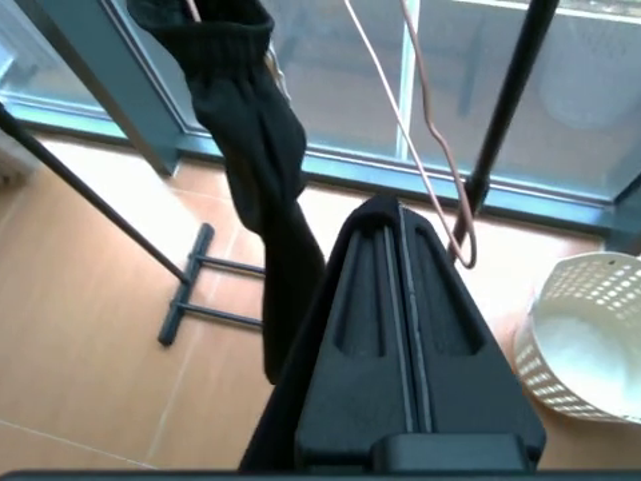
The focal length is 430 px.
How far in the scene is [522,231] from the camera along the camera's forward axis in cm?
140.8

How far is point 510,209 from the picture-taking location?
140.4 cm

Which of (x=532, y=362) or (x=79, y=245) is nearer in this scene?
(x=532, y=362)

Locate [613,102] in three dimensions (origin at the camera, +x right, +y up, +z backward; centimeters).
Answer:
(73.1, 34.6, -100.7)

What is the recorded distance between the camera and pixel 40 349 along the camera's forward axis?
57.18 inches

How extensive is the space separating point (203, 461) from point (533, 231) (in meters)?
1.249

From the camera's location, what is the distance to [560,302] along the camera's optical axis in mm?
1262

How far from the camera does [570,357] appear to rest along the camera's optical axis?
1227 millimetres

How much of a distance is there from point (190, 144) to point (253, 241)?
0.470m

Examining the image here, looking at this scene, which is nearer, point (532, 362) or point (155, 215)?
point (532, 362)

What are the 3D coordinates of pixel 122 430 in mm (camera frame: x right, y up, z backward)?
(-580, -561, -1311)

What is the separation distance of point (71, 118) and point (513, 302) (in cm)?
179.4

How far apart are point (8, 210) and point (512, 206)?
183.9 centimetres

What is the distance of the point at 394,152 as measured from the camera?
152.3cm

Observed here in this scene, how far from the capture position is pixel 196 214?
5.235 feet

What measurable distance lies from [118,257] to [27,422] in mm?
557

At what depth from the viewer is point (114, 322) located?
1.460 m

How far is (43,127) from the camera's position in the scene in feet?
5.953

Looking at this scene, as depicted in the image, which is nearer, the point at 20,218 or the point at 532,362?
the point at 532,362

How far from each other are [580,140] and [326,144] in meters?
0.853

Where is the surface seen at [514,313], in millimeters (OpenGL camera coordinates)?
(607, -228, -1296)
